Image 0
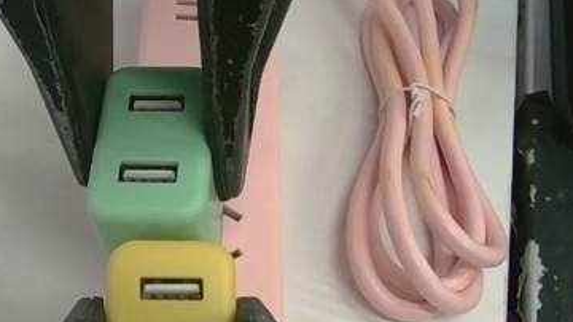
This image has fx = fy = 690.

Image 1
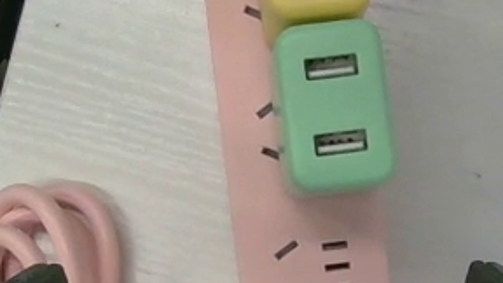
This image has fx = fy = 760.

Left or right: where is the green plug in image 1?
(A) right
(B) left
(A) right
